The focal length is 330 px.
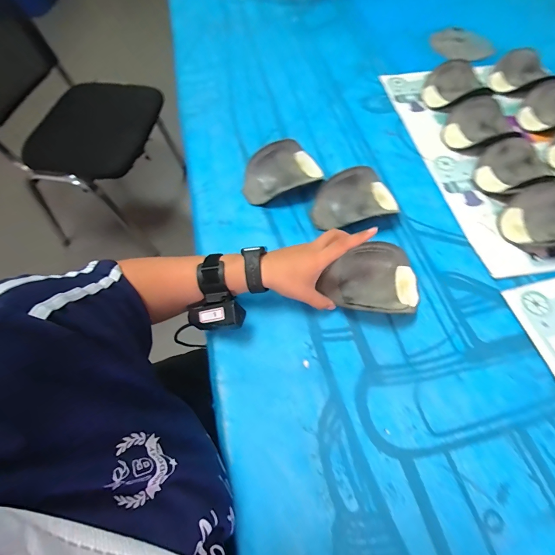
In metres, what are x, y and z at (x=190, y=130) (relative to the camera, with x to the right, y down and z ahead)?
(-0.179, -0.302, 0.671)

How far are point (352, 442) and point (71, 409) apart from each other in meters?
0.30

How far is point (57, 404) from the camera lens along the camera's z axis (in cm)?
21.6

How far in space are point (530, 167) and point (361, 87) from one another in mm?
393

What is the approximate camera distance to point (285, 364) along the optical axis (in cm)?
43.6

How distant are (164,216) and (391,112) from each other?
3.838 ft

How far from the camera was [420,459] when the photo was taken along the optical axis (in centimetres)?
38.2

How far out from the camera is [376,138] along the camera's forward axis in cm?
66.8

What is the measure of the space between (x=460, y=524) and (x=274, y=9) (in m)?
1.24

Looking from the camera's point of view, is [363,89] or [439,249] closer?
[439,249]

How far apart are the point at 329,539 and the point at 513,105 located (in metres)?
0.85

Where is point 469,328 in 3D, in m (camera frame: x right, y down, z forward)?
(0.272, 0.073, 0.461)

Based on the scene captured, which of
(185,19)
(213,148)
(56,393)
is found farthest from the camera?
(185,19)

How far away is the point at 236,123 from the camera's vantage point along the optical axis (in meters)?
0.71

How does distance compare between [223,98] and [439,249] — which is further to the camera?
[223,98]

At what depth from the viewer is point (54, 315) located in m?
0.24

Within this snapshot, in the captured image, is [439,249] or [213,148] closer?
[439,249]

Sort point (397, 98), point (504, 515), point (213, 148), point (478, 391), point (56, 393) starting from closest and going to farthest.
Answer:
point (56, 393) → point (504, 515) → point (478, 391) → point (213, 148) → point (397, 98)

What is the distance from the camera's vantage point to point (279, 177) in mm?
584

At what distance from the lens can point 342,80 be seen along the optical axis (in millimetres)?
772

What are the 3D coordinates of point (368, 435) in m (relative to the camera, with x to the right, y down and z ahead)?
(0.110, 0.191, 0.392)

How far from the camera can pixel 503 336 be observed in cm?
45.2

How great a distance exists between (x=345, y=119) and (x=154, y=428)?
68.1 cm
